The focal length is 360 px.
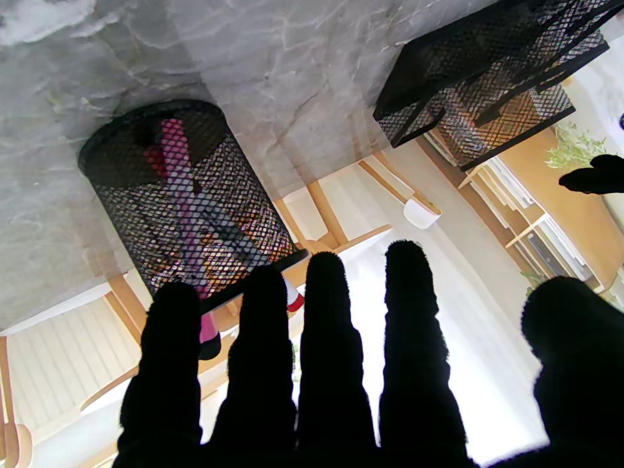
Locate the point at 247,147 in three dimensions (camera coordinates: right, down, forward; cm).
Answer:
(-4.8, -6.6, 27.4)

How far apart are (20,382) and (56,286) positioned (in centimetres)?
13.7

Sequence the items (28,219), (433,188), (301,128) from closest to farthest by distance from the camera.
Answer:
(28,219) < (301,128) < (433,188)

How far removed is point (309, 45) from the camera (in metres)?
0.19

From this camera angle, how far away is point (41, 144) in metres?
0.16

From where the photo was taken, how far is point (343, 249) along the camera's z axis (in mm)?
467

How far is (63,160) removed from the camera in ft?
0.59

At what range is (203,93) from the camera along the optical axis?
184 mm

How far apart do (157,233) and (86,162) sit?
0.05 meters

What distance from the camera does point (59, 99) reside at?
14.2cm

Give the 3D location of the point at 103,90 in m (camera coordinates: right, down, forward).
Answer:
(-0.083, -0.058, 0.149)

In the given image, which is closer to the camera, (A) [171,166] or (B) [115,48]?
(B) [115,48]

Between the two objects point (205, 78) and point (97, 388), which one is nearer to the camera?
point (205, 78)

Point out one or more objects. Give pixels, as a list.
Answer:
- black mesh pen cup [186,201]

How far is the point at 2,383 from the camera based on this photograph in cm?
40.0

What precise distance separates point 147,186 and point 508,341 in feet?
1.49

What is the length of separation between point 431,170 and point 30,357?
22.03 inches

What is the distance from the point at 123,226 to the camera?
18.5 centimetres
